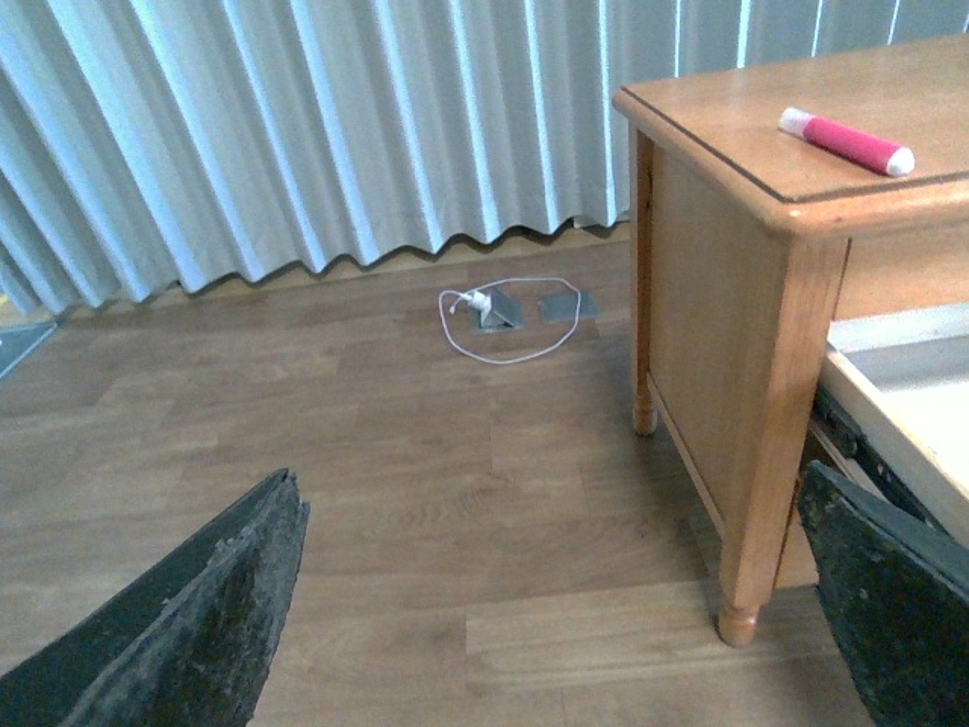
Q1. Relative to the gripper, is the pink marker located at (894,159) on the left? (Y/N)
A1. N

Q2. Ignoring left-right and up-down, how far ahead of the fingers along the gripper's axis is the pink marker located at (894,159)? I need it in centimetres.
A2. 28.6cm

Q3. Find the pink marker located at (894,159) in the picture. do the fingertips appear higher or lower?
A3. lower

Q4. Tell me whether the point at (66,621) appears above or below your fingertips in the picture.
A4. below

